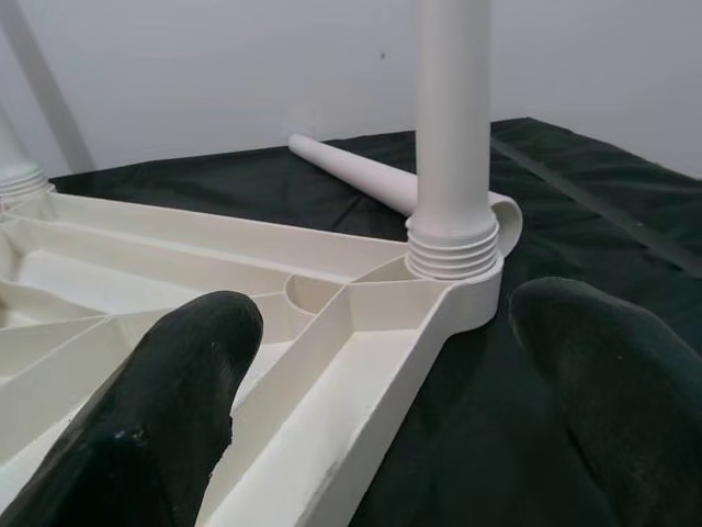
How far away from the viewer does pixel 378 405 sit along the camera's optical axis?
0.18 metres

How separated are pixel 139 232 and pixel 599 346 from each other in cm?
42.0

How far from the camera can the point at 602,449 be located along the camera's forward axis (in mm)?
73

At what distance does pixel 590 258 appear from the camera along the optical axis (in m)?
0.32

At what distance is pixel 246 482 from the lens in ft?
0.61

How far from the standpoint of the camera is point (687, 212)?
357mm

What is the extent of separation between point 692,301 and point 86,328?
1.160 feet

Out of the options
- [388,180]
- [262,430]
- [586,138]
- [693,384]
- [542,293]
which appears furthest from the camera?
[586,138]

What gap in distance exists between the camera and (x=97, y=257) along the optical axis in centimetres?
39.6

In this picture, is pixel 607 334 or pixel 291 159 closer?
pixel 607 334

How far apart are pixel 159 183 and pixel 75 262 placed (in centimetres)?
18.3

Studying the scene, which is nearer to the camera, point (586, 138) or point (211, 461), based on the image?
point (211, 461)

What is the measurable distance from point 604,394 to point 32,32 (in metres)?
0.69

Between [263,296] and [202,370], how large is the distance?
0.602 ft

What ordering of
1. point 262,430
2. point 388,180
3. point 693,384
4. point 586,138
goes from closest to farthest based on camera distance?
point 693,384 < point 262,430 < point 388,180 < point 586,138

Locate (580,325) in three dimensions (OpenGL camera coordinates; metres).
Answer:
(0.042, -0.012, -0.080)

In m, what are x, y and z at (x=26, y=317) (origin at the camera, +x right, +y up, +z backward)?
(-0.233, -0.043, -0.317)

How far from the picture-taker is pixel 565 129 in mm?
605

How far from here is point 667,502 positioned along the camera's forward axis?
6.1 centimetres

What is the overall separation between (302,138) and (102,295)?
34.0cm

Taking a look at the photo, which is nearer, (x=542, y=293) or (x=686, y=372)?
(x=686, y=372)

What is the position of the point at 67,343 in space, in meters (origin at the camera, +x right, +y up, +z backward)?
(-0.150, -0.045, -0.232)

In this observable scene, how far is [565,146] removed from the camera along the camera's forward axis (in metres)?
0.54
